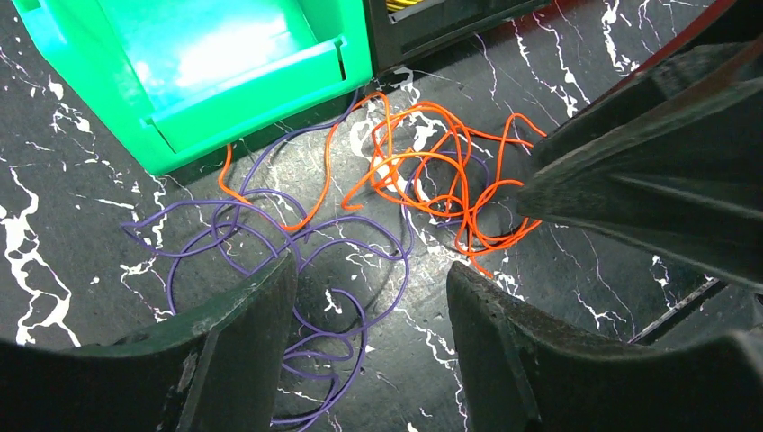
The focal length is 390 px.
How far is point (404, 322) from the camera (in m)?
0.233
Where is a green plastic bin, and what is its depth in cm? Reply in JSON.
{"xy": [189, 71], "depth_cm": 21.1}
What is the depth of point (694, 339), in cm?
27.3
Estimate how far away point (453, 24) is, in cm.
20.7
